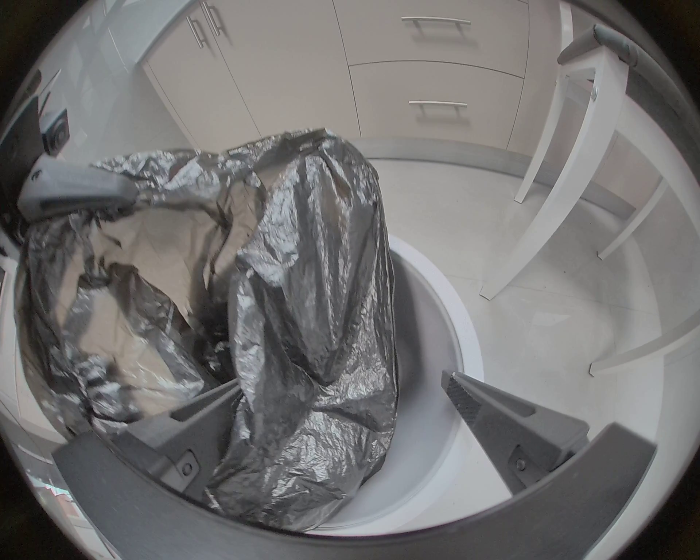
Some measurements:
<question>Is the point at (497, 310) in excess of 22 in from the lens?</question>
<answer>no</answer>
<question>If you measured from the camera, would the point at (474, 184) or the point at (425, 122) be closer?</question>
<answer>the point at (425, 122)</answer>
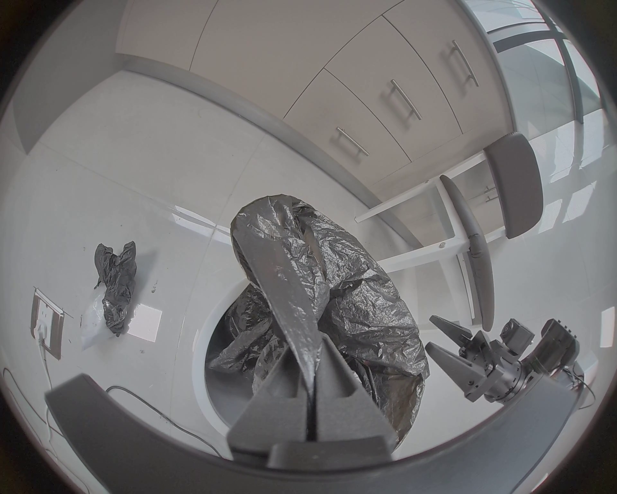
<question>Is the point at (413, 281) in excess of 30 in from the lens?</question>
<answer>yes</answer>
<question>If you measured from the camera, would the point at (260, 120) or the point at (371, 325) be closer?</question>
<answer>the point at (371, 325)</answer>
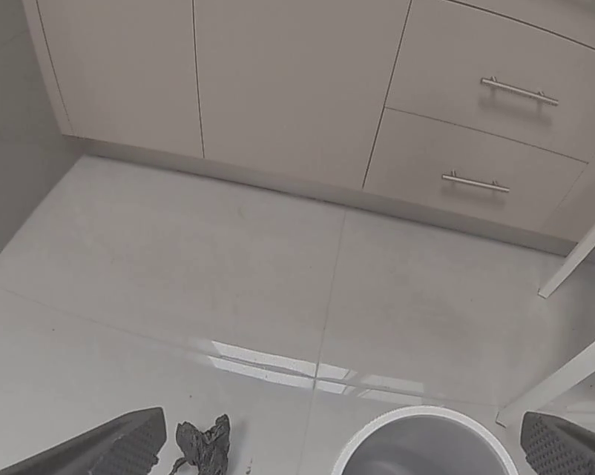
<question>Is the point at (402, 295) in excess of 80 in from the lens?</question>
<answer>no</answer>
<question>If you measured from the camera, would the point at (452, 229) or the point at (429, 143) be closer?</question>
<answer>the point at (429, 143)</answer>
